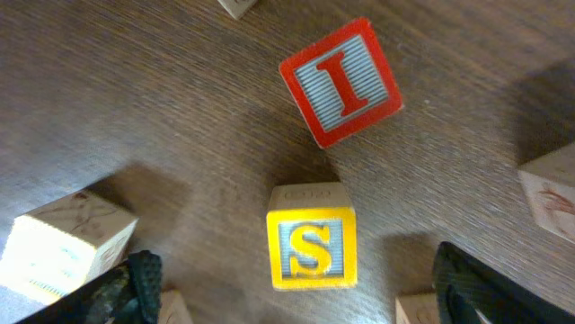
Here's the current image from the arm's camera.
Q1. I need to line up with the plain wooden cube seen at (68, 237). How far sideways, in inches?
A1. left by 3.1 in

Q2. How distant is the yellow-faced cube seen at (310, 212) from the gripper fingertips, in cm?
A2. around 1.9 cm

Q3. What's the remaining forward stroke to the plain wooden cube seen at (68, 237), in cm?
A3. around 1.2 cm

